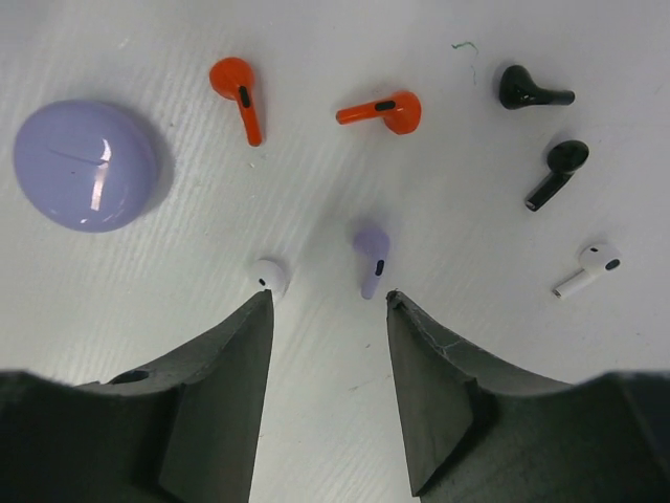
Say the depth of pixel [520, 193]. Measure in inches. 7.1 inches
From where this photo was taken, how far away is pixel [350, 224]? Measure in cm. 17.9 centimeters
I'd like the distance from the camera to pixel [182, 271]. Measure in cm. 18.0 centimeters
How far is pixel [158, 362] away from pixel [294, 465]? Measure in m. 0.161 meters
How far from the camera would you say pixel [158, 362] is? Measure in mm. 85 millimeters
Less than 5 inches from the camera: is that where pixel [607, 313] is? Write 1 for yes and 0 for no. 0
